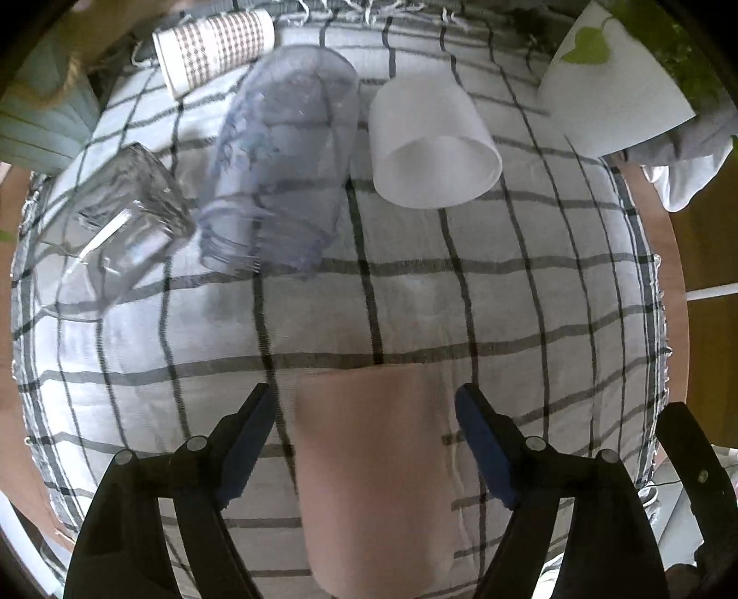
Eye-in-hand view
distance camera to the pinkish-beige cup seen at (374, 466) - 0.134 m.
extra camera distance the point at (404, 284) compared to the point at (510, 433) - 0.085 m.
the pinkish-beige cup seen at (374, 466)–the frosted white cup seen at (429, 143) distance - 0.160 m.
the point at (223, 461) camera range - 0.064 m.
